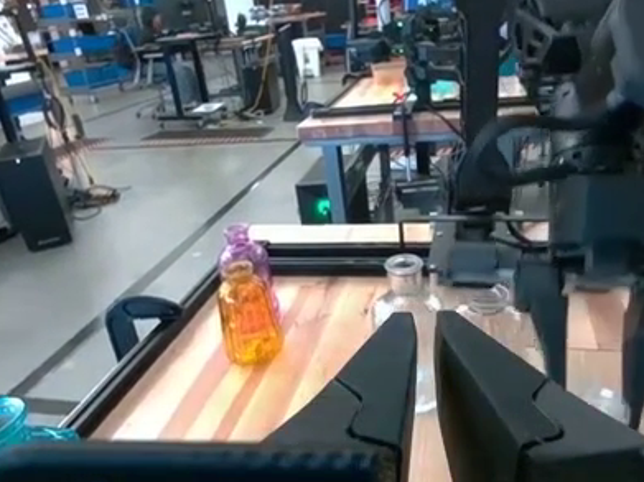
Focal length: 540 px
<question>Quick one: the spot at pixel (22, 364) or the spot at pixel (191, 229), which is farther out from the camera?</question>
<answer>the spot at pixel (191, 229)</answer>
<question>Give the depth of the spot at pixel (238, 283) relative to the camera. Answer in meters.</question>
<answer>0.59 meters</answer>
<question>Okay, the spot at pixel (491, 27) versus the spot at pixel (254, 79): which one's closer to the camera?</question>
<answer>the spot at pixel (491, 27)</answer>
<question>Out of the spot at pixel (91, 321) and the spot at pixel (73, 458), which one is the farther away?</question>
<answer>the spot at pixel (91, 321)</answer>
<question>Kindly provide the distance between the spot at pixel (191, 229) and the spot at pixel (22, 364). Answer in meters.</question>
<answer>1.45 meters</answer>
